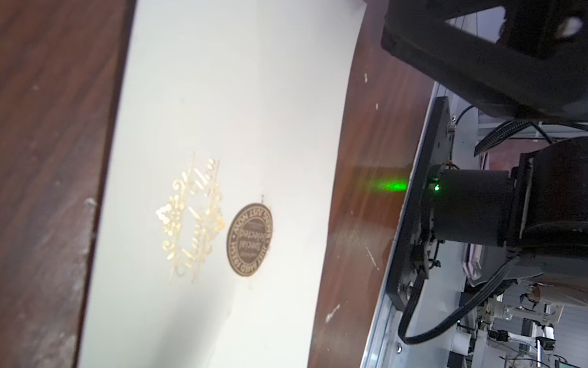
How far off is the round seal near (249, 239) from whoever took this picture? Its depth is about 116mm.
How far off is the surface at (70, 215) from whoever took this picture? Its depth is about 65mm.
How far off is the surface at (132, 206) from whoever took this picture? Its depth is about 77mm.
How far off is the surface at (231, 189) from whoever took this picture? Its depth is about 106mm.
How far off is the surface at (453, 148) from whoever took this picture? Its depth is about 390mm.
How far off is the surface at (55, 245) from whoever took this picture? Its depth is about 63mm.
